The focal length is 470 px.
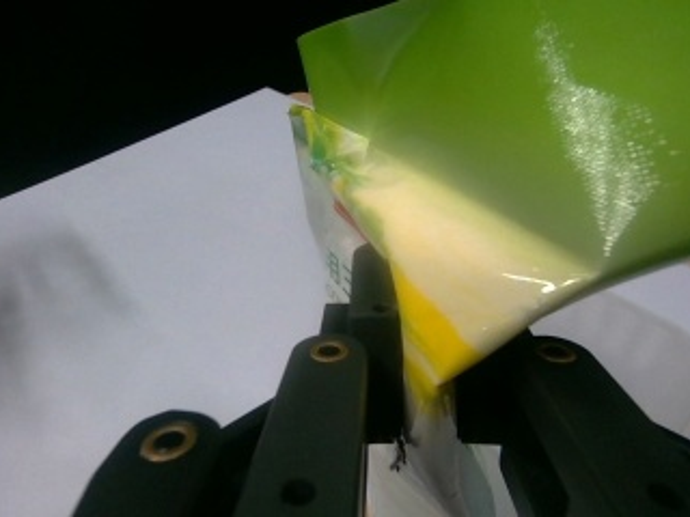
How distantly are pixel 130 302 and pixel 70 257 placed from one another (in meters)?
0.112

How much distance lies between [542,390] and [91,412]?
1.121 feet

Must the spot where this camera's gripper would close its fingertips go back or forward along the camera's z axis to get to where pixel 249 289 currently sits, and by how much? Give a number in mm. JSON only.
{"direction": "forward", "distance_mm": 283}

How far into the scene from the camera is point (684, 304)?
0.316 metres

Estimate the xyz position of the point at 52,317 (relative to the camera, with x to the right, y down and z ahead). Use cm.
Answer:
(-24.6, 5.0, 40.6)

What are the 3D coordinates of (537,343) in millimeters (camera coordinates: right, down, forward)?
(31, 14, 74)

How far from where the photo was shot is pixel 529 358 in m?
0.071

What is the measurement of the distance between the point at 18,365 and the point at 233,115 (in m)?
0.419

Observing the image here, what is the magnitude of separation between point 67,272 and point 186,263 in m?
0.117

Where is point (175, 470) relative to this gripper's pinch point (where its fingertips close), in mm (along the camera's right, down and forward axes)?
(-34, 18, -58)

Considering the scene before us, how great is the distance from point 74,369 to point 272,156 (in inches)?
12.22

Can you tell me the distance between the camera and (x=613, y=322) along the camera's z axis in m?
0.314

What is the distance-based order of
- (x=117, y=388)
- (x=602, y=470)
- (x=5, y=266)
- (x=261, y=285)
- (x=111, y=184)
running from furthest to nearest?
(x=111, y=184) > (x=5, y=266) > (x=261, y=285) > (x=117, y=388) > (x=602, y=470)

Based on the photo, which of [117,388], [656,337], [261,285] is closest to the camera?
[656,337]

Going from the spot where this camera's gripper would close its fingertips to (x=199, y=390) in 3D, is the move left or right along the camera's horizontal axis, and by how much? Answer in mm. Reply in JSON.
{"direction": "left", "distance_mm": 114}

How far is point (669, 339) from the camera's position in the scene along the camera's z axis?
299mm

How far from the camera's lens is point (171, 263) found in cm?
43.7

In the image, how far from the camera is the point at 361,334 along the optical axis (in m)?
0.078

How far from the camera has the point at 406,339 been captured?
0.254 ft

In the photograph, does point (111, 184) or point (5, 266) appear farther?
point (111, 184)

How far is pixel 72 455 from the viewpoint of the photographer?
30.5 centimetres

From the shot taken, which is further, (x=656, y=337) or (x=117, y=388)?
(x=117, y=388)

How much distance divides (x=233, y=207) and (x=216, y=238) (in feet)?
0.156

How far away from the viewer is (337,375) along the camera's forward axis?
6.7 centimetres

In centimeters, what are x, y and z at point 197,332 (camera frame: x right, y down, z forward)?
(-11.4, 5.8, 36.8)

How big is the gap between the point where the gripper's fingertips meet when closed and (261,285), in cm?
29.7

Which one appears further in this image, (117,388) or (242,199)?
(242,199)
